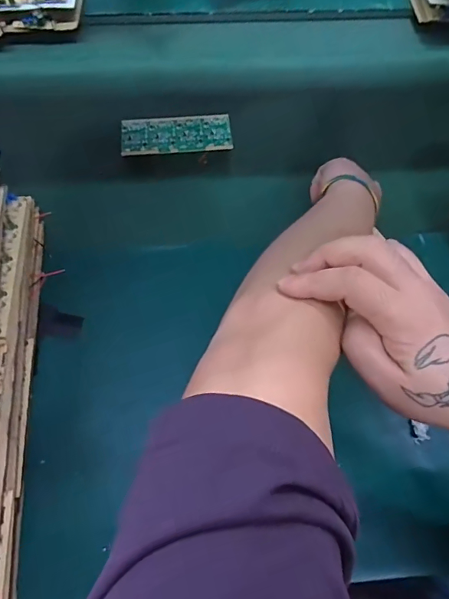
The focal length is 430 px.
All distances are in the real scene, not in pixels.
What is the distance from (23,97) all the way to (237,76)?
0.308 metres

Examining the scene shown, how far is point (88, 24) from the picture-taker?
631mm

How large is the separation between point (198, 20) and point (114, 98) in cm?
17.3

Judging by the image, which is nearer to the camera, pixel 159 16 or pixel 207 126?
pixel 207 126

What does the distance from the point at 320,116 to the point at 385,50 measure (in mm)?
115

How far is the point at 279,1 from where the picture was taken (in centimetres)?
67.9

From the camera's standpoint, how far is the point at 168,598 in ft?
0.471

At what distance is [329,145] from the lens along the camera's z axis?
621mm

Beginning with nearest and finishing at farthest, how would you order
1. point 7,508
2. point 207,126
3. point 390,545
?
1. point 7,508
2. point 390,545
3. point 207,126

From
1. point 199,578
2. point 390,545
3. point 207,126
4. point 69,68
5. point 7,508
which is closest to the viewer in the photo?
point 199,578

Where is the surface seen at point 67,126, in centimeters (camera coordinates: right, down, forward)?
(-22.7, -25.0, 61.6)

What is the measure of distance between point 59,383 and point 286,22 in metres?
0.581

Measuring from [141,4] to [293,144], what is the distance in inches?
12.36

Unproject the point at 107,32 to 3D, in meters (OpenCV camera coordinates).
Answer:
(-0.173, -0.396, 0.633)

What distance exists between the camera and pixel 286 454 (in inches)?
7.14

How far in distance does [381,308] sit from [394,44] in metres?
0.533

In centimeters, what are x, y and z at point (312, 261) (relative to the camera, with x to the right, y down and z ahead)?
(5.5, -2.4, 26.6)

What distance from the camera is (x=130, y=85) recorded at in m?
0.641

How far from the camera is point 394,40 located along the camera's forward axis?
1.983 ft

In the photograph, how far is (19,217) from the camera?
415 mm

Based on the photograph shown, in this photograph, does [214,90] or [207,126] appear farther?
[214,90]

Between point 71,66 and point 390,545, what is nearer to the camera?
point 390,545

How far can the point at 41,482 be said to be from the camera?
15.23 inches
